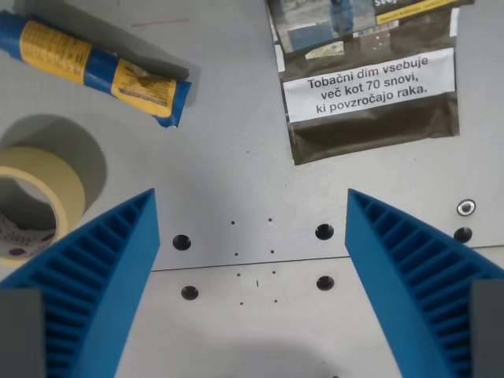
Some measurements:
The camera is 406 millimetres above the table.
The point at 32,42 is 33 millimetres above the table.
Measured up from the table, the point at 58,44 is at 31 millimetres.
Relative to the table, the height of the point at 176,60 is 0 millimetres.
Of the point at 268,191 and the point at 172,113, the point at 268,191 is lower.
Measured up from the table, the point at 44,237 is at 17 millimetres.
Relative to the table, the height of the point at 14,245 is 35 millimetres.
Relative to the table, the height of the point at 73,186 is 16 millimetres.
